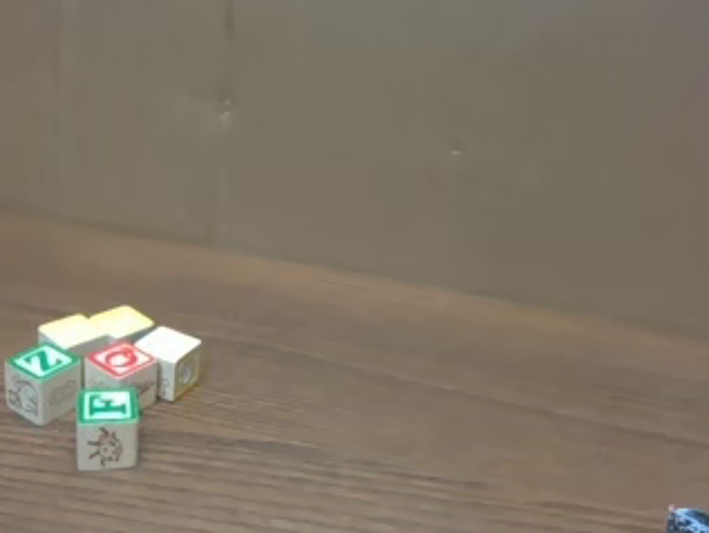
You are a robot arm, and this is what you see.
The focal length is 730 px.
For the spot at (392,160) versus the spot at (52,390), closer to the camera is the spot at (52,390).
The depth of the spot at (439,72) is 23 inches.
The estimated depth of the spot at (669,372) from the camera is 22 inches.
